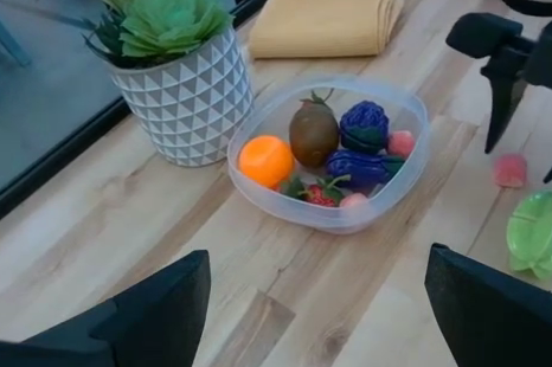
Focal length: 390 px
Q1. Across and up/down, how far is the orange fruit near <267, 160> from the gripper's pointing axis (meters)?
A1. 0.022 meters left and 0.031 meters down

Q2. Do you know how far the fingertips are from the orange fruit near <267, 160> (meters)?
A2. 0.244 meters

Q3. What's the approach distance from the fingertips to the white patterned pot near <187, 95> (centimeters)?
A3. 27.4 centimeters

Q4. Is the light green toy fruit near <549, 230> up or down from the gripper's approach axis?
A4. down

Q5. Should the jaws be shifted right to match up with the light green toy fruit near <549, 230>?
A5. yep

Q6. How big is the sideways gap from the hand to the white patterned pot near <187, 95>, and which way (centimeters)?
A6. 9.7 centimeters left

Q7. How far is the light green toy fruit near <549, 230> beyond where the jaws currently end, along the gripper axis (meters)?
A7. 0.146 meters

